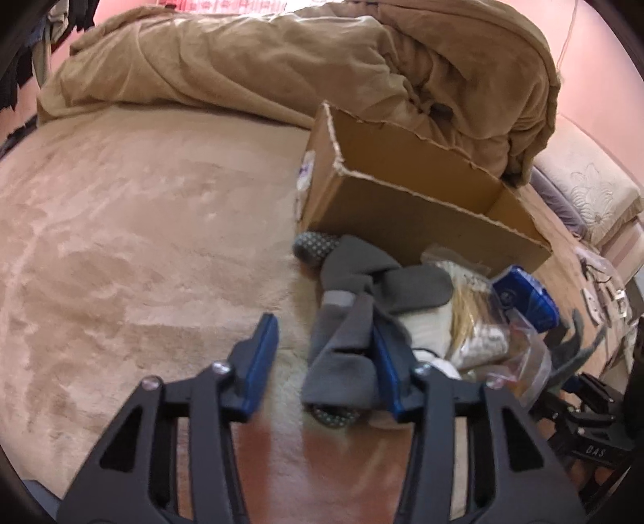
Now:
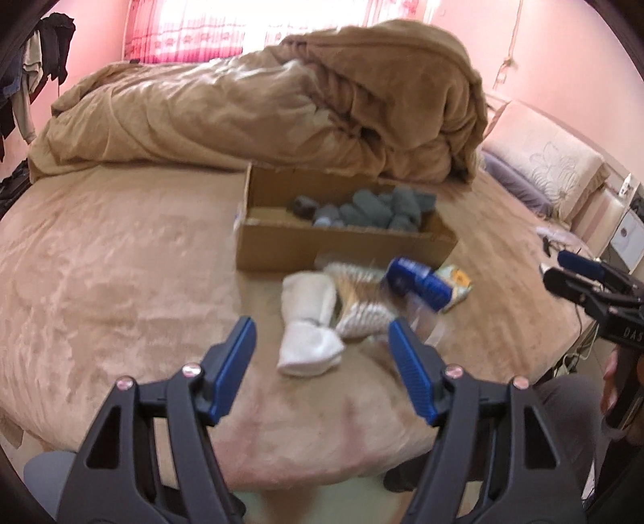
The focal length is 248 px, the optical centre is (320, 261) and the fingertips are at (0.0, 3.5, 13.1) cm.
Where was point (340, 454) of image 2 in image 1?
out of view
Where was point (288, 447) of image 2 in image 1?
out of view
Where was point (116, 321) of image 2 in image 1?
[92, 319]
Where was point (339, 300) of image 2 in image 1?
[453, 316]
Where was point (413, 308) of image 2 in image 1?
[520, 333]
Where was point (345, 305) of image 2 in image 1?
[460, 324]
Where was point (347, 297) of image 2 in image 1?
[461, 313]
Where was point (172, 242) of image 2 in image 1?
[194, 197]
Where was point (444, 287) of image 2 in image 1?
[554, 309]
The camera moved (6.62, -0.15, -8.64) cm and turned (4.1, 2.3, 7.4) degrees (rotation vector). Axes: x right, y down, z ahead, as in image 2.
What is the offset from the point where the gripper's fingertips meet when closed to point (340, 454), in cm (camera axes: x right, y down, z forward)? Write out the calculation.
Match in image 1: out of view, so can't triangulate
Depth ~ 15.4 cm
Right of the camera ~ 1.6 cm
Down from the camera ~ 15.6 cm
Offset = (right, down, depth) - fingertips = (1.6, 15.6, 15.4) - (0.0, 3.5, 13.1) = (1.6, 12.1, 2.3) cm
Between the fingers? no
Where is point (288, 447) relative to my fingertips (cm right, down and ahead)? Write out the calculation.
Match in image 1: out of view, so can't triangulate
Depth ~ 15.0 cm
Right of the camera ~ -2.4 cm
Down from the camera ~ 14.4 cm
Offset = (right, down, depth) - fingertips = (-2.4, 14.4, 15.0) - (0.0, 3.5, 13.1) = (-2.4, 10.9, 1.9) cm
Between the fingers? no
